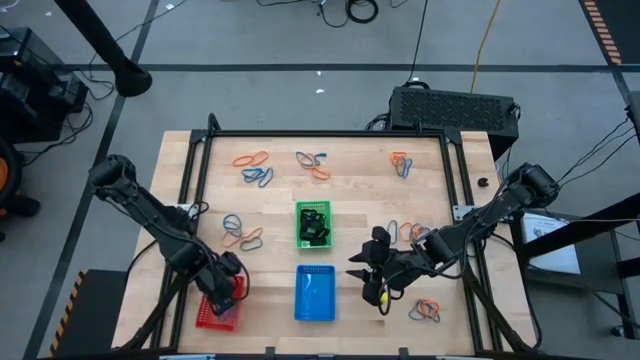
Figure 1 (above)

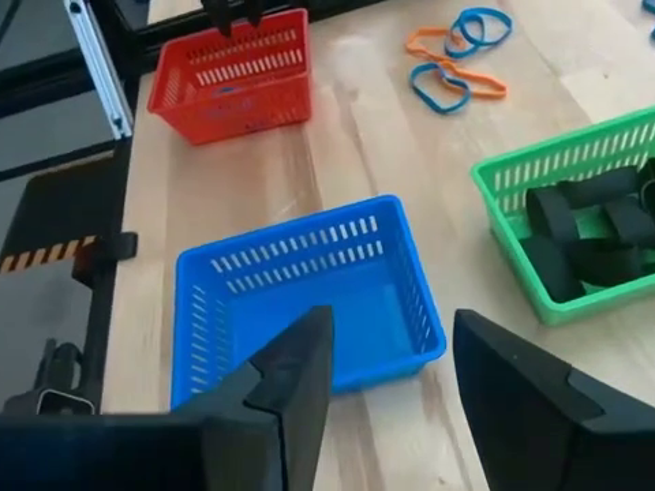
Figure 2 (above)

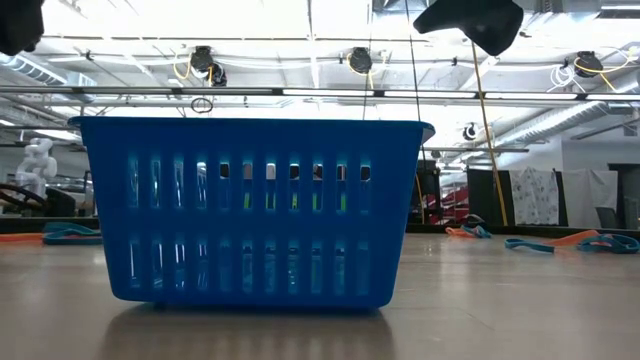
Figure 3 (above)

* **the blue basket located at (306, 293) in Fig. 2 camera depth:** 32.3 centimetres
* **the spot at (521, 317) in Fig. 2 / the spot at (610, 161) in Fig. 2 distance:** 13.0 centimetres
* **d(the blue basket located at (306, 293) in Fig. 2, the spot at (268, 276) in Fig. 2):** 3.1 centimetres
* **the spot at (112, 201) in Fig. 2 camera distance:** 43.6 centimetres
